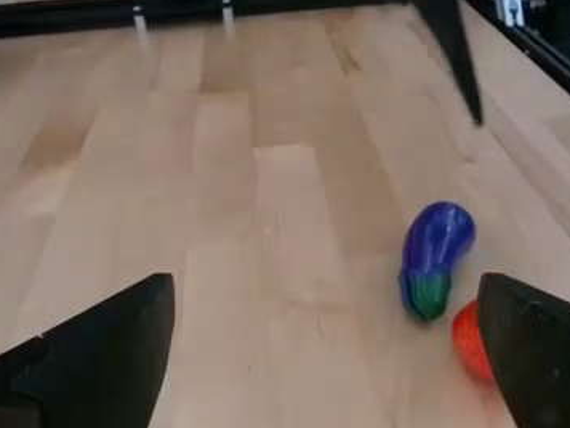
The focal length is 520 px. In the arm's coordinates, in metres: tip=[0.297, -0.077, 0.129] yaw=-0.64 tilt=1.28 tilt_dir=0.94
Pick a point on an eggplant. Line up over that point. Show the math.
Eggplant: pixel (436, 254)
Spot straight below the gripper: below the image
Error right in the image ≈ 0.068 m
Error up in the image ≈ 0.131 m
Image right, in the arm's axes = (cos(yaw), sin(yaw)) = (cos(-0.64), sin(-0.64)) = (0.802, -0.597)
Image up, in the arm's axes = (-sin(yaw), cos(yaw)) = (0.597, 0.802)
Move = error right × image right + error up × image up = 0.068 × (0.802, -0.597) + 0.131 × (0.597, 0.802) = (0.133, 0.064) m
Goal = tip + move = (0.297, -0.077) + (0.133, 0.064) = (0.430, -0.013) m
Length of the move = √(0.133² + 0.064²) = 0.148 m
Lined up already (within 0.02 m)? 0.148 ≥ 0.02, so no
